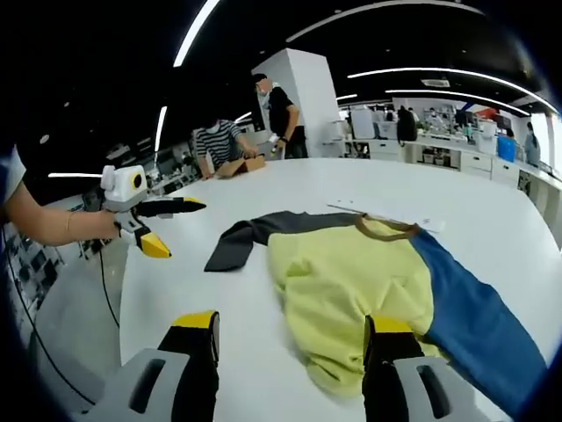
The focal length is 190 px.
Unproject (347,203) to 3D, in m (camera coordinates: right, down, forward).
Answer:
(0.151, -0.063, 0.459)

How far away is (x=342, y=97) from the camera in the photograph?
457.9cm

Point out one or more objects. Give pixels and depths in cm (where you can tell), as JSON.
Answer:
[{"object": "dark sleeve", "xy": [241, 243], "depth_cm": 37.2}, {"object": "blue sleeve", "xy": [479, 321]}]

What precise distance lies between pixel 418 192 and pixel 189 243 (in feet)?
2.131

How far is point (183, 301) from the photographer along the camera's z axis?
25.6cm

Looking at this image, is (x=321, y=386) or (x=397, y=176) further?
(x=397, y=176)

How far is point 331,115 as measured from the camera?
9.375 ft

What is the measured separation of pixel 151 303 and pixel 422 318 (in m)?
0.421

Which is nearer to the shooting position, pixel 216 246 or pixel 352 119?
pixel 216 246

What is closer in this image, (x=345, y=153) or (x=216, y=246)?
(x=216, y=246)

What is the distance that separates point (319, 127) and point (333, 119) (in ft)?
1.486

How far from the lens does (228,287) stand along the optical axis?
265 millimetres

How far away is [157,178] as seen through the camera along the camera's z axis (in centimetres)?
448.8

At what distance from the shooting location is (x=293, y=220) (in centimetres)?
42.7

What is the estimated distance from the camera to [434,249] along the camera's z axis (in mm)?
237

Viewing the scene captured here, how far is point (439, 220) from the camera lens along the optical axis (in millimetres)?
303

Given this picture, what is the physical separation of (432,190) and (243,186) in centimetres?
78.5

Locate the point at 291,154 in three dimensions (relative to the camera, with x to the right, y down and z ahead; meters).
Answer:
(0.031, -0.660, 1.574)
